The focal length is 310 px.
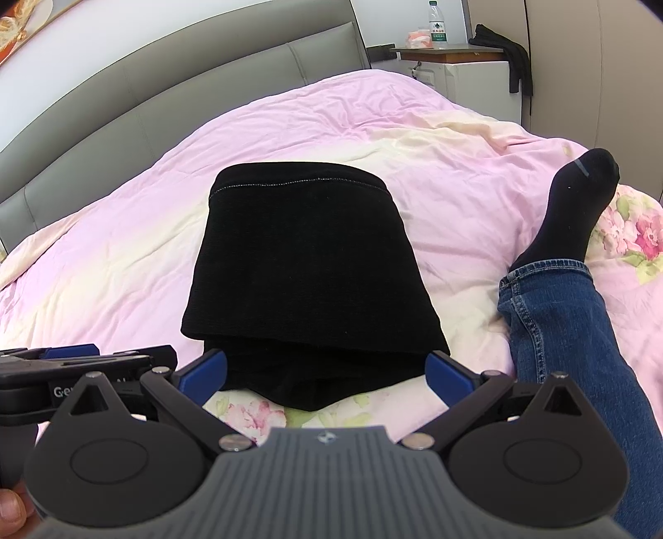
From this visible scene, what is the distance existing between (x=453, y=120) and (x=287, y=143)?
1.407ft

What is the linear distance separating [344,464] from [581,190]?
19.73 inches

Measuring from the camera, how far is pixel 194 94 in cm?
95.4

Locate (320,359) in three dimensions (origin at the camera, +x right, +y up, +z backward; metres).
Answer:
(-0.009, -0.066, -0.237)

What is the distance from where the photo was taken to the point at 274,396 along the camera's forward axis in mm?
234

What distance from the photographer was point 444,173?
51.2cm

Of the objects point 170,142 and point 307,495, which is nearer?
point 307,495

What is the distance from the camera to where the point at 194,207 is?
645mm

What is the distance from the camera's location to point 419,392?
9.18 inches

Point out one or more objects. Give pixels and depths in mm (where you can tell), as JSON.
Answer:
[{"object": "bottle", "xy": [435, 25], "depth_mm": 948}, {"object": "black sock", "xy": [576, 207]}, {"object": "grey headboard", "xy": [165, 99], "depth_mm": 923}, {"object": "nightstand", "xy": [468, 70], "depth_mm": 985}]

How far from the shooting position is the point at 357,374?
0.784 feet

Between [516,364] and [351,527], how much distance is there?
26.6 centimetres

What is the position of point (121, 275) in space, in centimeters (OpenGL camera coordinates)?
(-44.7, 0.1, -54.0)

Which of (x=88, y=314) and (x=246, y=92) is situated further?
(x=246, y=92)

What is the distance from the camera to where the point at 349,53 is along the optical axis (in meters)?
1.063

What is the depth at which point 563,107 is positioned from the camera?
100.1 cm

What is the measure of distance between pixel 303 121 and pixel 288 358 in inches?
29.50

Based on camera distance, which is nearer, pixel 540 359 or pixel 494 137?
pixel 540 359
